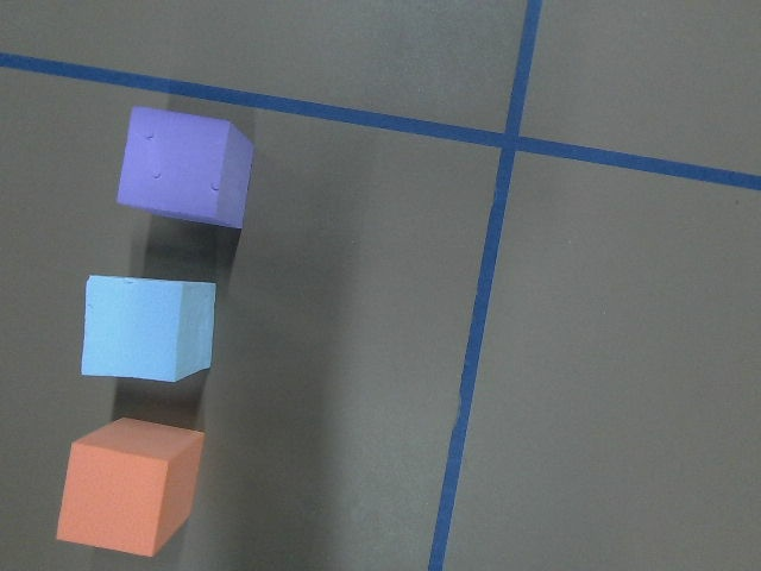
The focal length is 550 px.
If the left and right halves of the photo were swapped, would the purple block at column 186, row 169 end up in the left half?
A: no
B: yes
A
If this photo were cropped to just its left half, would most of the orange block at column 133, row 469 survive the crop?
A: yes
B: no
A
Is the horizontal gap from the blue block at column 149, row 327 to the right edge bigger than half the image width?
A: yes
B: no
A
